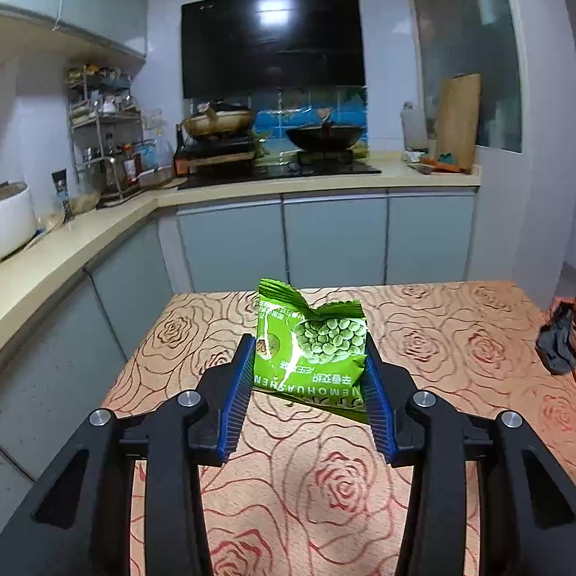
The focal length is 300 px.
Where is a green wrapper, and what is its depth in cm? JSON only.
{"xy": [310, 355], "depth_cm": 11.1}
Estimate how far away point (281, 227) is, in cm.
100.8
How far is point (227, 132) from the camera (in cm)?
104.9
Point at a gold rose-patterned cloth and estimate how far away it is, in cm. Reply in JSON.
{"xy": [304, 501], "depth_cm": 19.9}
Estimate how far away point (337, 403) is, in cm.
10.5
